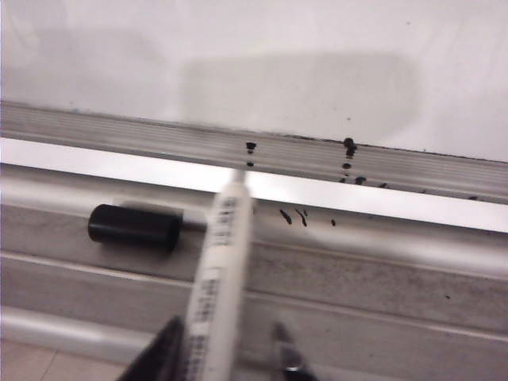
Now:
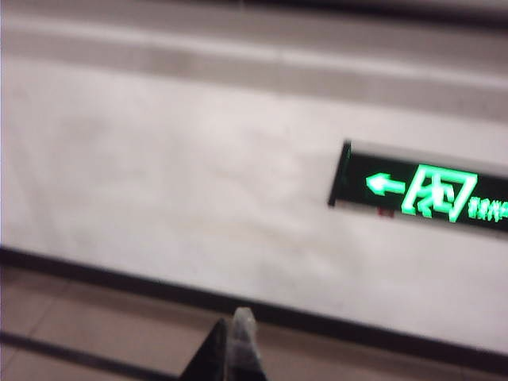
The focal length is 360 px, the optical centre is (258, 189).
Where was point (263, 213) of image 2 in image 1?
hidden
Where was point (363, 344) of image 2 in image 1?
out of view
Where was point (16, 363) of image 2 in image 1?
out of view
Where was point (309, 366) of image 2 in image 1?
out of view
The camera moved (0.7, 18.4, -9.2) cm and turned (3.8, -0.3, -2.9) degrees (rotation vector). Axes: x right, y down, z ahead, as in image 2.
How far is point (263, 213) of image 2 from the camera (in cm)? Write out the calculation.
In image 1: hidden, so can't triangulate
Estimated depth: about 77.1 cm
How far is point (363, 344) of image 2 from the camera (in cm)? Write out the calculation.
In image 1: out of view, so can't triangulate
Estimated depth: about 99.2 cm
